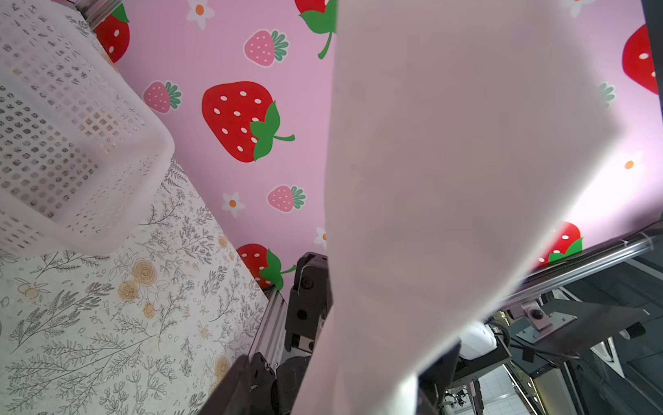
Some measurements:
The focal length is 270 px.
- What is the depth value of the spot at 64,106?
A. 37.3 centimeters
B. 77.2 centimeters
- A.
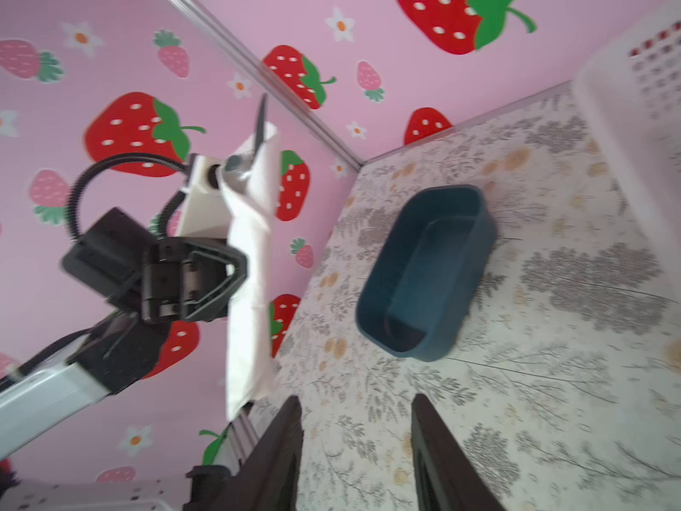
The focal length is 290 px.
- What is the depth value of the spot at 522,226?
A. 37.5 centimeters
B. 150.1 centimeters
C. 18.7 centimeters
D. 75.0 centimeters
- A.
